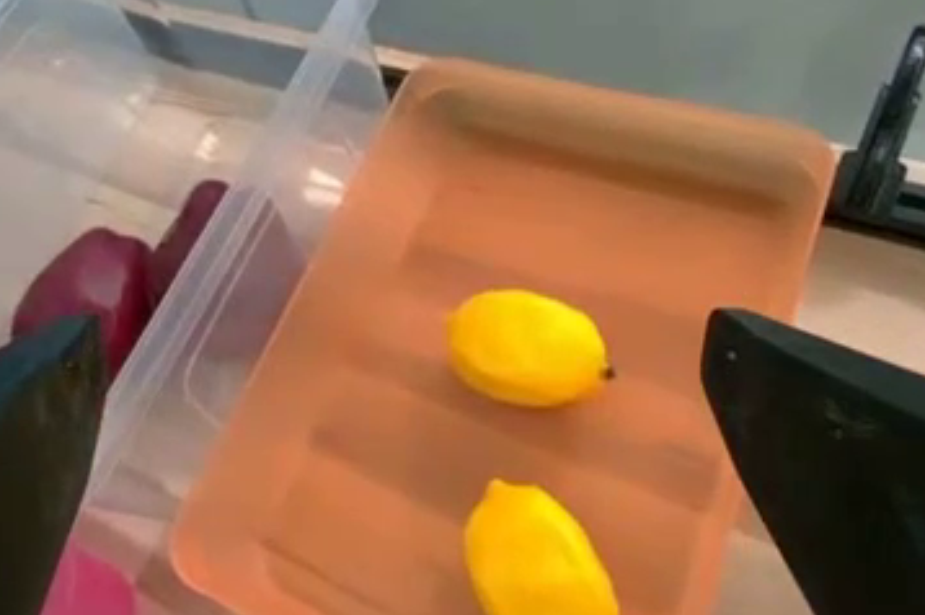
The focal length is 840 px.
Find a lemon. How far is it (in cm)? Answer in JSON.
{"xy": [543, 585], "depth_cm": 29.9}
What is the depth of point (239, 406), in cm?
33.8
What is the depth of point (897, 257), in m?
0.355
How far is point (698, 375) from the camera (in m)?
0.358
